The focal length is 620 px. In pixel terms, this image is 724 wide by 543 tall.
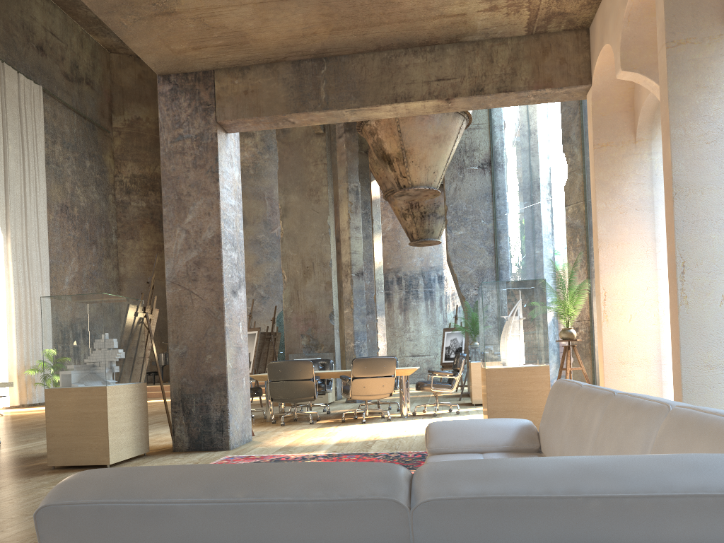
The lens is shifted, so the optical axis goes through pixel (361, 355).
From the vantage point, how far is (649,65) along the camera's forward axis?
4857mm

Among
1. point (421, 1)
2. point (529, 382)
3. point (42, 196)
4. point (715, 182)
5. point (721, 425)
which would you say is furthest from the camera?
point (42, 196)

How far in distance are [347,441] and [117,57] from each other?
65.5 ft

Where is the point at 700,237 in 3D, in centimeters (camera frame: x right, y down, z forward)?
(212, -74, 390)

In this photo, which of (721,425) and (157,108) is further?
(157,108)

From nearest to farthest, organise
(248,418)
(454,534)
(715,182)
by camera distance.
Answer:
1. (454,534)
2. (715,182)
3. (248,418)

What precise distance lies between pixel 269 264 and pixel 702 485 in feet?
66.1

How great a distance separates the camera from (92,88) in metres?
19.8

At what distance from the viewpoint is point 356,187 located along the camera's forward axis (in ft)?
40.5

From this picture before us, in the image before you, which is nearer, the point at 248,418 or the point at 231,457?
the point at 231,457

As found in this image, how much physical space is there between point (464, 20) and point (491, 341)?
57.6 meters

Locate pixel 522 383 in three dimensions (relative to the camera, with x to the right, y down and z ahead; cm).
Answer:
(152, 27, 588)

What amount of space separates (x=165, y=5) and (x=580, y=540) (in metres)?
5.69

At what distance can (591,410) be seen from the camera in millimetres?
2232

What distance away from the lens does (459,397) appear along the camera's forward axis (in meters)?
12.4

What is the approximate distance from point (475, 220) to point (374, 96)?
658cm

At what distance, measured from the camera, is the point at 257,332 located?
11681 mm

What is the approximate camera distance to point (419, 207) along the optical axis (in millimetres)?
14797

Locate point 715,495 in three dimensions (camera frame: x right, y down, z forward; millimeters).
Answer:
(418, 165, 733)

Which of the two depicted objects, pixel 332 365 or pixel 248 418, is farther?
pixel 332 365

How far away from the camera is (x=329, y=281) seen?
13194 mm

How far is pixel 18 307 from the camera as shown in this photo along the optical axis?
15.7m

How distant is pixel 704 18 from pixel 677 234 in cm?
136
